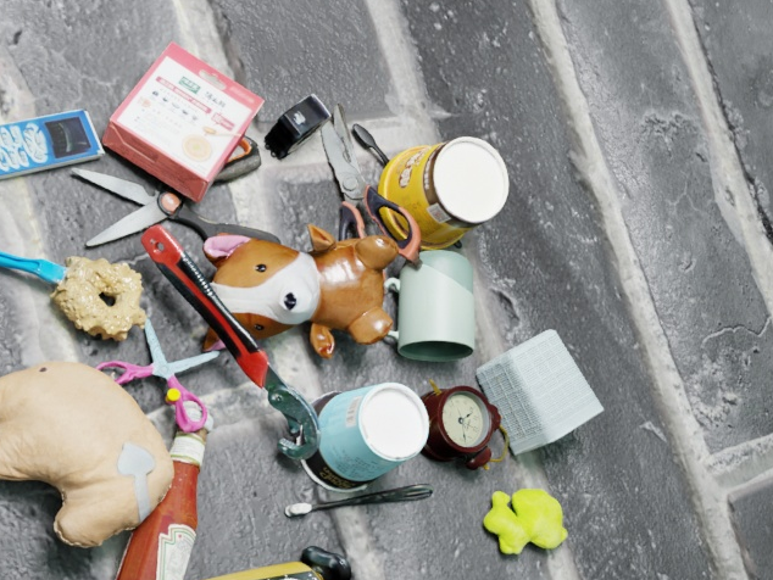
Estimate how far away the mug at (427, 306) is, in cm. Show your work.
Opposite edges: (432, 250), (432, 361)
Physical span parallel to the image plane ≈ 12.3 cm
Span in the image = 361 − 250 = 111 px
Focal length ≈ 1120 px
Depth = focal length × physical span / span in the image = 1120 × 12.3 / 111 = 124.1 cm
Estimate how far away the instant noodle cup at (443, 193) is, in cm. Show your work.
Opposite edges: (405, 210), (497, 149)
Physical span parallel to the image plane ≈ 12.2 cm
Span in the image = √((497 − 405)² + (210 − 149)²) = 110 px
Depth = focal length × physical span / span in the image = 1120 × 12.2 / 110 = 124.2 cm
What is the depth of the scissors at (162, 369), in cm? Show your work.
Opposite edges: (114, 361), (206, 430)
Physical span parallel to the image plane ≈ 11.2 cm
Span in the image = √((206 − 114)² + (430 − 361)²) = 115 px
Depth = focal length × physical span / span in the image = 1120 × 11.2 / 115 = 109.1 cm
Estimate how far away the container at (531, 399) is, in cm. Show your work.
Opposite edges: (511, 348), (563, 437)
Physical span parallel to the image plane ≈ 11.8 cm
Span in the image = √((563 − 511)² + (437 − 348)²) = 103 px
Depth = focal length × physical span / span in the image = 1120 × 11.8 / 103 = 128.3 cm
